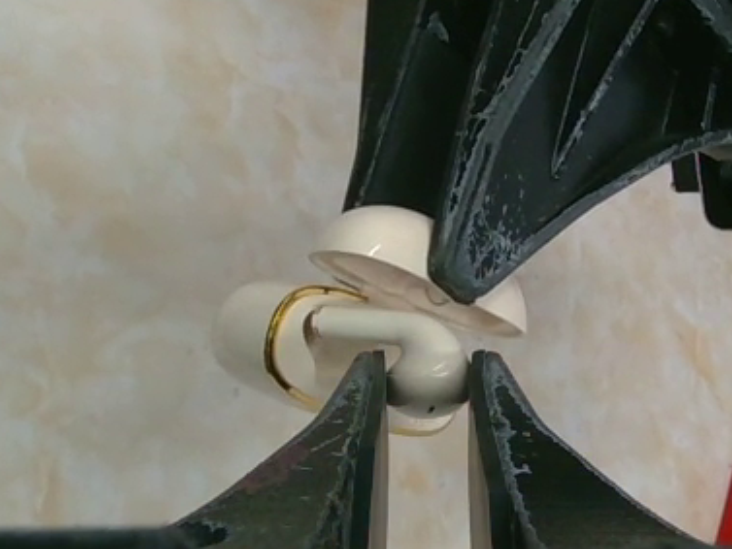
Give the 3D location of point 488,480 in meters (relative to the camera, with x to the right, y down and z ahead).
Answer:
(0.014, 0.023, 0.092)

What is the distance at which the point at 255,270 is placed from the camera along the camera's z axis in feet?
1.096

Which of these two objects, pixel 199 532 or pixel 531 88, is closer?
pixel 199 532

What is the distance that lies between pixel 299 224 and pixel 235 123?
0.157 feet

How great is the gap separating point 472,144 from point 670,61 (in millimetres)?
68

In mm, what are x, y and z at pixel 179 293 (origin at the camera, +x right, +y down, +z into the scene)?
(-66, 7, 312)

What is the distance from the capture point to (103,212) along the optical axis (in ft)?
0.996

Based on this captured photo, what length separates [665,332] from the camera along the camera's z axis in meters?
0.492

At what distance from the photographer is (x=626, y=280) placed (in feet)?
1.576

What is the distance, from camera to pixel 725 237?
567 mm

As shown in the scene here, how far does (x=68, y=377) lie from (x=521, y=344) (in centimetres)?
21.6

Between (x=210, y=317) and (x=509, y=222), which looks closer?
(x=509, y=222)

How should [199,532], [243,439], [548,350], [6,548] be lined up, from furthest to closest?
[548,350], [243,439], [199,532], [6,548]

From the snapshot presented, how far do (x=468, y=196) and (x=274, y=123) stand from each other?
0.219 metres

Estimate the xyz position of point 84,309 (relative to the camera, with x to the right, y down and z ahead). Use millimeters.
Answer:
(-93, 11, 291)

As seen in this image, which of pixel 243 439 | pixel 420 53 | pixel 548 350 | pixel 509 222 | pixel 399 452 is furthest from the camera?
pixel 548 350

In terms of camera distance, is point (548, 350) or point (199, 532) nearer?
point (199, 532)

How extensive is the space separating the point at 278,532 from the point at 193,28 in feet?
0.989

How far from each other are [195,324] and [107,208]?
0.051m

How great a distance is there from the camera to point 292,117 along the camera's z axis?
1.188 ft

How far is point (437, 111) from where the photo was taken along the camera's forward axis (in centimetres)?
17.7

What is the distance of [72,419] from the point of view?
0.920 feet

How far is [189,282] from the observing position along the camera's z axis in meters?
0.316
